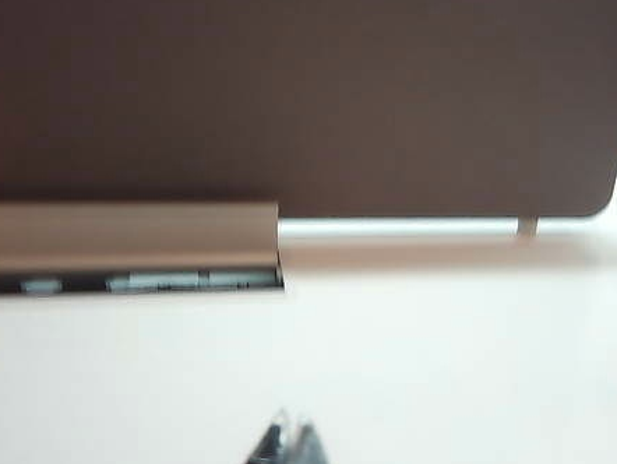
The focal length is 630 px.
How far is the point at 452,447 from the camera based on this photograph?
422mm

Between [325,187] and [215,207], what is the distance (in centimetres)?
12.3

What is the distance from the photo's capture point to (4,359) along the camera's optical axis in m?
0.501

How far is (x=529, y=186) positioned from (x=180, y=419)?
491 mm

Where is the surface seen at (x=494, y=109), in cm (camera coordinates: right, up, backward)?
(20.9, 13.7, -69.2)

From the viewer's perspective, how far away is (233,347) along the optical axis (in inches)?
20.64

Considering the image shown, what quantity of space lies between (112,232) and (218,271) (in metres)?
0.117

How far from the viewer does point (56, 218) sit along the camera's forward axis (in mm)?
653

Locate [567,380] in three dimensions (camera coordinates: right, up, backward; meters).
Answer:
(0.204, -0.117, -0.496)

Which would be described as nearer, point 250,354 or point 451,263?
point 250,354

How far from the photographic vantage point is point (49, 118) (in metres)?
0.636

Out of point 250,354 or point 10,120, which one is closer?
point 250,354

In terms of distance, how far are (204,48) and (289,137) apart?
0.125 metres

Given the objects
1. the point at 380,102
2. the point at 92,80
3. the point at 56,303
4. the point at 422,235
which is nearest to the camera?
the point at 56,303

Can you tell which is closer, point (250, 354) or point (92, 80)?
point (250, 354)

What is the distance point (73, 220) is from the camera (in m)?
0.656

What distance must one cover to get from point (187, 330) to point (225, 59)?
0.889 ft

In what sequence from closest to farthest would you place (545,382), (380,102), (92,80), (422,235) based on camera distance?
1. (545,382)
2. (92,80)
3. (380,102)
4. (422,235)

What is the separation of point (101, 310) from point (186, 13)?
0.289 meters

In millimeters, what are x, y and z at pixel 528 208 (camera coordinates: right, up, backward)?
(265, 28, -750)

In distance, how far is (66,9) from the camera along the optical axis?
59.9cm

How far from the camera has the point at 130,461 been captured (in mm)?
404

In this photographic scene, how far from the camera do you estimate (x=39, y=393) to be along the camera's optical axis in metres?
0.464
